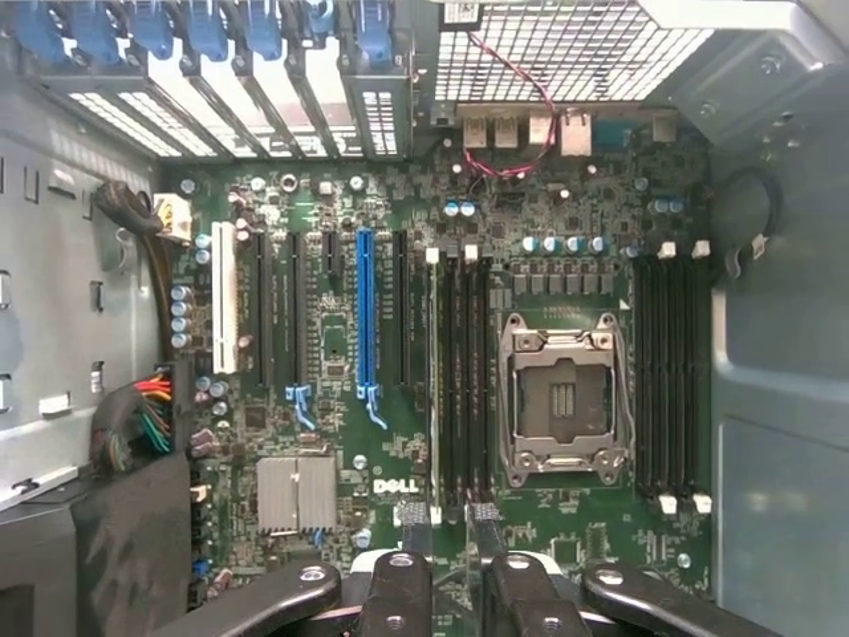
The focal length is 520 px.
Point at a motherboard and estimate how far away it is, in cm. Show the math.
Position in the image: (441, 332)
Endpoints: (196, 368), (706, 358)
Apparent span = √((706 − 196)² + (368 − 358)²) = 510 px
Actual span ≈ 30.7 cm
Distance from the camera = focal length × actual span ÷ apparent span = 520 × 30.7 ÷ 510 = 31.3 cm
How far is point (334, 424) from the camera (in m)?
0.312
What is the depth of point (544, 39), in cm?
21.4
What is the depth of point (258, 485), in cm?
31.1
